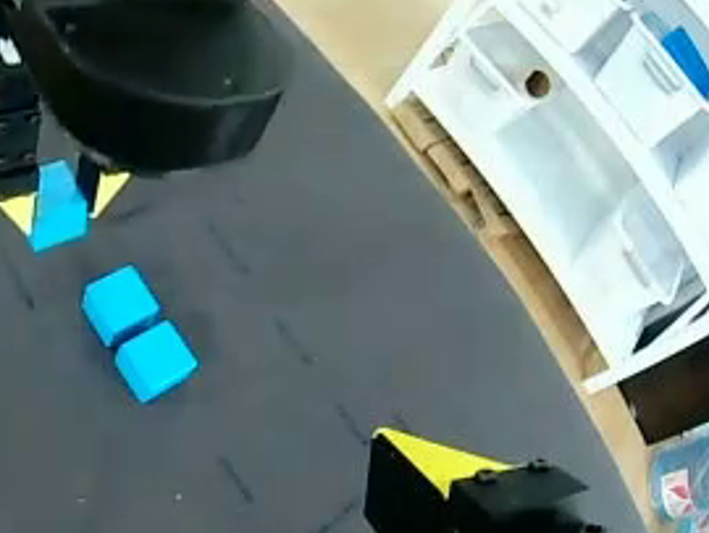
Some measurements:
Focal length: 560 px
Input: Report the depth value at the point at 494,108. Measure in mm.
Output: 1573
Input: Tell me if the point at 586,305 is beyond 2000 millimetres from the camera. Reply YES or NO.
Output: NO
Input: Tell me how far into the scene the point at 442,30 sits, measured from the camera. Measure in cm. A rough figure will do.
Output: 155
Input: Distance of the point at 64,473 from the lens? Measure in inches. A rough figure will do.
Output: 10
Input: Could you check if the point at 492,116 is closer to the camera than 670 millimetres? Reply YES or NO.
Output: NO
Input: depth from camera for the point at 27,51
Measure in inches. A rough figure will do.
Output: 5
